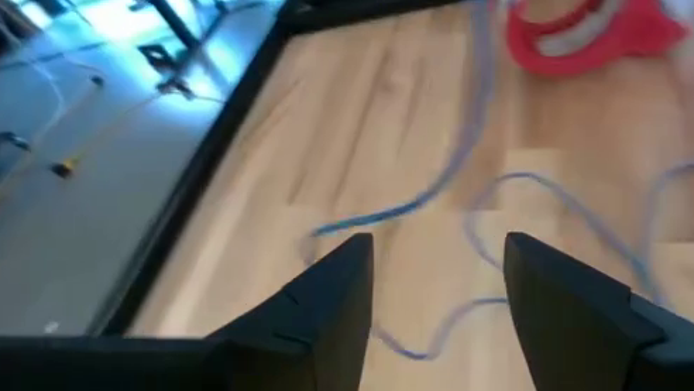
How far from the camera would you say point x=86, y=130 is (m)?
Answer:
2.687
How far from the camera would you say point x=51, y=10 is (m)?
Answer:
3.900
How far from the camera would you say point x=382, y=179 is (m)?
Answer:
0.356
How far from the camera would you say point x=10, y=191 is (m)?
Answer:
2.559
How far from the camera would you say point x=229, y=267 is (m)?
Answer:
0.366
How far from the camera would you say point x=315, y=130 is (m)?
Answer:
0.431
